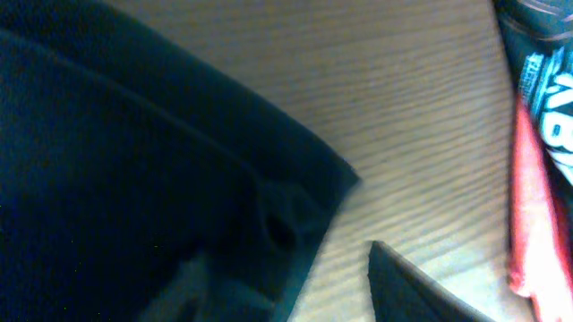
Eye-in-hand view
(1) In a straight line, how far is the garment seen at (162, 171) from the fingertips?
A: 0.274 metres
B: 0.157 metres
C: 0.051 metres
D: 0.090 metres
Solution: C
